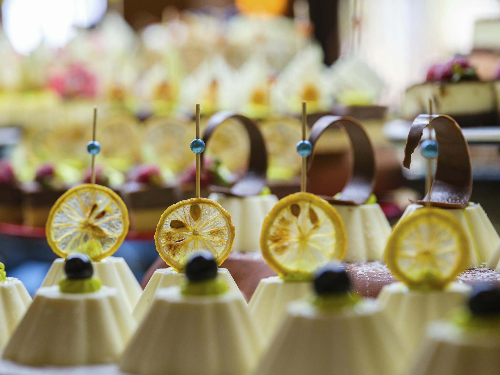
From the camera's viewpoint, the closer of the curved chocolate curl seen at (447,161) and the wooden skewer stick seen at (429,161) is the wooden skewer stick.
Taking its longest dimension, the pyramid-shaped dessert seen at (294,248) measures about eleven centimetres.
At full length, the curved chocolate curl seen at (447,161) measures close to five centimetres.
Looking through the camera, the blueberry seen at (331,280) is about thirty-six centimetres away.
